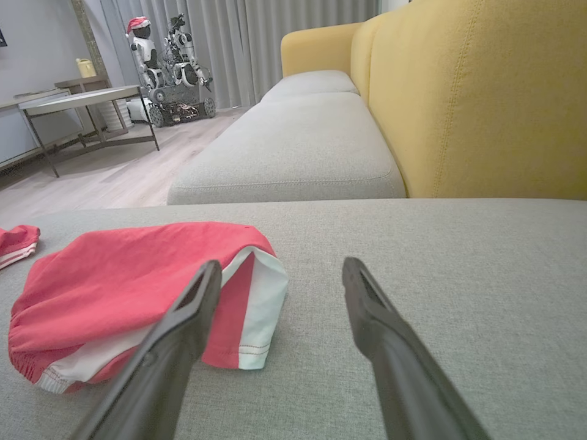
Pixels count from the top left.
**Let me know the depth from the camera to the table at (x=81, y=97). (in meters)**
Roughly 1.987 m

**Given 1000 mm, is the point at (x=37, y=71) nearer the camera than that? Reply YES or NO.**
NO

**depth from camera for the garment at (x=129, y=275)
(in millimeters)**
Roughly 230 mm

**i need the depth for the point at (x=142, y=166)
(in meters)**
Roughly 2.022 m

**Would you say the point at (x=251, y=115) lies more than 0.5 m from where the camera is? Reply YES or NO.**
YES

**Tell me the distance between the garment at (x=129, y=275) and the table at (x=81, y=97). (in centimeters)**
Roughly 235.0 cm

